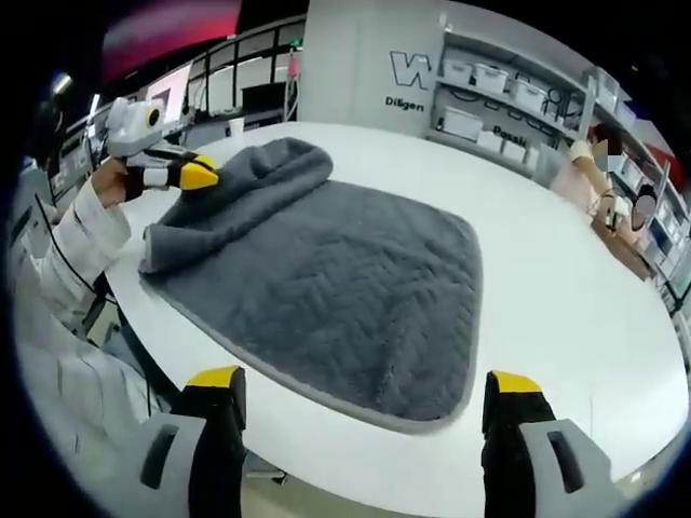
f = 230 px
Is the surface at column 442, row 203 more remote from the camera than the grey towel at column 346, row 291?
Yes
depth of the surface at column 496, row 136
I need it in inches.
Around 65.6 inches.
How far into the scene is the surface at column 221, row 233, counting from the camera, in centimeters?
Its depth is about 24.0 centimeters.
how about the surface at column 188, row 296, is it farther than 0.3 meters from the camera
No
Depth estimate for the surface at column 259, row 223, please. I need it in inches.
Estimated at 11.0 inches.
